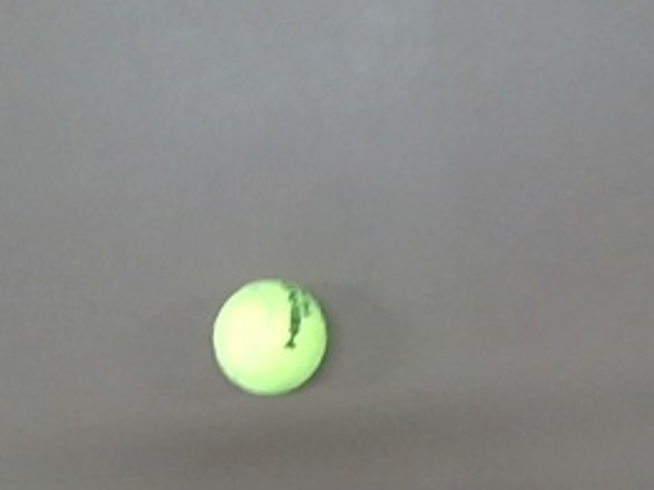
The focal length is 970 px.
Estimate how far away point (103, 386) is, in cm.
60.6
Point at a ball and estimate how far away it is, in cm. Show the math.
Position in the image: (269, 339)
Edge pixels: (271, 279), (271, 396)
Apparent size = 396 - 279 = 117 px
Physical size ~ 6.7 cm
Depth = focal length * physical size / apparent size = 970 * 6.7 / 117 = 55.5 cm
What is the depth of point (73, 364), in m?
0.60
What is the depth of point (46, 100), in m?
0.58
